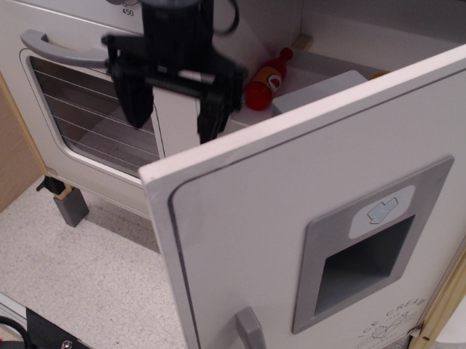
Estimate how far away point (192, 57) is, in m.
0.284
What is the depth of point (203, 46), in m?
0.296
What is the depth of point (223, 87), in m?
0.284
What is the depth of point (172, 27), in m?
0.259
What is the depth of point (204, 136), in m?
0.309
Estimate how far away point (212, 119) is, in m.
0.294
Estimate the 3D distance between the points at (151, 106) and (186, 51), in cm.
8.3
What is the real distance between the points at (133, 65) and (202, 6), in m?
0.066
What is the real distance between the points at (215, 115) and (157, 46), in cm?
5.6
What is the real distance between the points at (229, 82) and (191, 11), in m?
0.050
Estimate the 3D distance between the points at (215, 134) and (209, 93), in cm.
3.3
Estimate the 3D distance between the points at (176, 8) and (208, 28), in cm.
5.3
